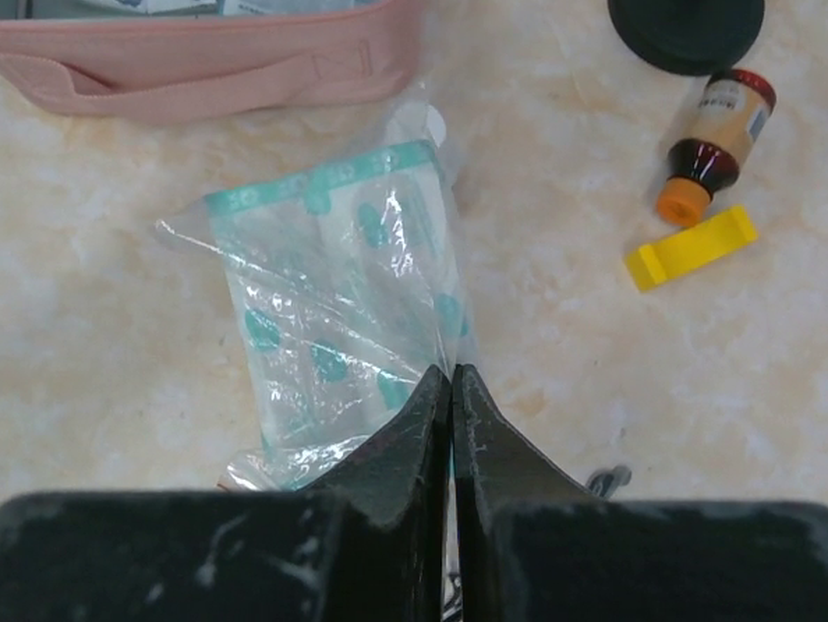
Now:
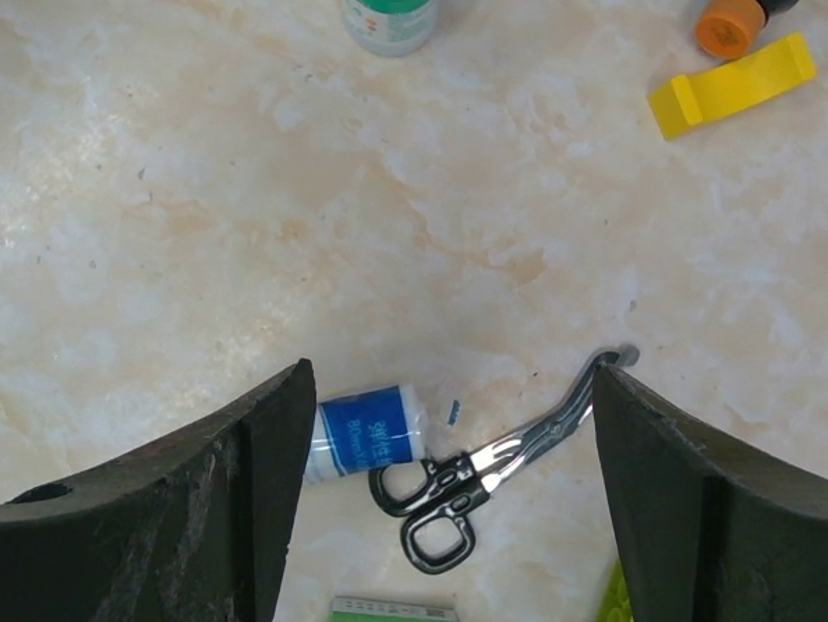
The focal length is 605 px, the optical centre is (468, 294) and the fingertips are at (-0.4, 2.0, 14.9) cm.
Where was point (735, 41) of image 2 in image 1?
[688, 214]
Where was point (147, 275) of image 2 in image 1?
[224, 422]
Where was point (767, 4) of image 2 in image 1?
[709, 187]
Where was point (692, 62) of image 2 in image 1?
[657, 228]
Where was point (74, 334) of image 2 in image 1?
[168, 471]
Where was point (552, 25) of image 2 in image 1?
[542, 207]
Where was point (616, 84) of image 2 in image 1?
[597, 250]
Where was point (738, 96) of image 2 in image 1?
[696, 256]
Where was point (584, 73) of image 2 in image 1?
[570, 243]
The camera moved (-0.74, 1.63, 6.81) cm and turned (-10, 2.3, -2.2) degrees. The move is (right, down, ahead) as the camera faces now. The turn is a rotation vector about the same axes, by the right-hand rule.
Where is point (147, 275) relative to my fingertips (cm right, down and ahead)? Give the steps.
Same point in image 1: (224, 422)
Lens distortion: small
Without the rotation = (224, 422) rotated by (10, -2.3, 2.2) degrees = (198, 306)
Disparity in x = 198 − 147 = 51 px
Pixels from centre = 198 − 468 = -270 px
Depth = (focal length × move right − pixels from centre × move ahead) ÷ disparity = (605 × (-0.74) − (-270) × 6.81) ÷ 51 = (-447.7 − (-1838.7)) ÷ 51 = 1391 ÷ 51 = 27.3 cm
Right of the camera ≈ -14.7 cm
Down from the camera ≈ -0.9 cm
From the fingertips = (right, down, depth) − fingertips = (-14.7, -0.9, 27.3) − (-0.4, 2.0, 14.9) = (-14.3, -2.9, 12.4) cm
Is that point where the fingertips would close? no
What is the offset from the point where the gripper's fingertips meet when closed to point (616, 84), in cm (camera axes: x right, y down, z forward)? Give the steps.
Same point in image 1: (597, 250)
Lens distortion: small
Without the rotation = (597, 250) rotated by (10, -2.3, 2.2) degrees = (579, 147)
Disparity in y = 147 − 84 = 63 px
Pixels from centre = 147 − 294 = -147 px
Depth = (focal length × move down − pixels from centre × move ahead) ÷ disparity = (605 × 1.63 − (-147) × 6.81) ÷ 63 = (986.15 − (-1001.07)) ÷ 63 = 1987.22 ÷ 63 = 31.5 cm
Right of the camera = (x − centre x) × depth ÷ focal length = (616 − 468) × 31.5 ÷ 605 = 7.7 cm
Down from the camera = (y − centre y) × depth ÷ focal length = (84 − 294) × 31.5 ÷ 605 = -10.9 cm
From the fingertips = (right, down, depth) − fingertips = (7.7, -10.9, 31.5) − (-0.4, 2.0, 14.9) = (8.1, -12.9, 16.6) cm
Is that point where the fingertips would close? no
